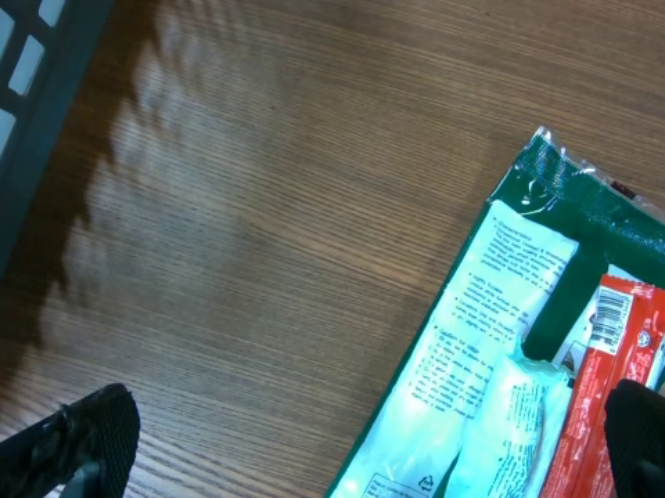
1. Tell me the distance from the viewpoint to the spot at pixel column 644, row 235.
Approximately 9 inches.
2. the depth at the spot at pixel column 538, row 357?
Approximately 9 inches.
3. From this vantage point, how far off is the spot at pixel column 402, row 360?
Approximately 9 inches.
